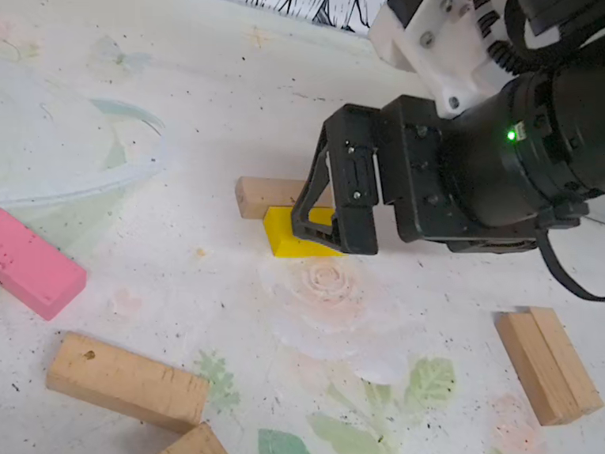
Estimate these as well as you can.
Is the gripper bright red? No, it's black.
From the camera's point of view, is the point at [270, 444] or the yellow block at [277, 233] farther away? The yellow block at [277, 233]
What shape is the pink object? A rectangular block
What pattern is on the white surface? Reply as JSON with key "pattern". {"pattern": "floral"}
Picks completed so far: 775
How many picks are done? 775 picks
